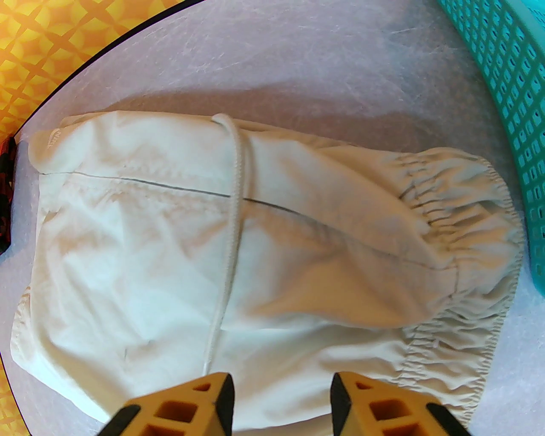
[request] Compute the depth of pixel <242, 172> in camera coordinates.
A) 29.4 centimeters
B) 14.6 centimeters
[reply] B
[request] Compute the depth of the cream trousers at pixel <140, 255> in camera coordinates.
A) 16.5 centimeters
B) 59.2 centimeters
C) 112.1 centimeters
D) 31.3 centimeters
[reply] A
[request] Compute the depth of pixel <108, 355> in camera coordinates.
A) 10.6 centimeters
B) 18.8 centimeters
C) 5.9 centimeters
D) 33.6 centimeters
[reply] B
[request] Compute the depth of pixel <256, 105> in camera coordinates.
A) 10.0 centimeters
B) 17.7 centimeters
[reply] B
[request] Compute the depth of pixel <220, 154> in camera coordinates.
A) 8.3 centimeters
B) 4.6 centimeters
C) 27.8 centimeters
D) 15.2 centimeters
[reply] D
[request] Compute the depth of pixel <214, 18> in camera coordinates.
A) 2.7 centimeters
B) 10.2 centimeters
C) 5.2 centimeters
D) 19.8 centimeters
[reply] D
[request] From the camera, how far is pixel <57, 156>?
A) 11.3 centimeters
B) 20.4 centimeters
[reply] B
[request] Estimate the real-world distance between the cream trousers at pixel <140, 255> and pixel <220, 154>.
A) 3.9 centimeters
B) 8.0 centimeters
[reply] B
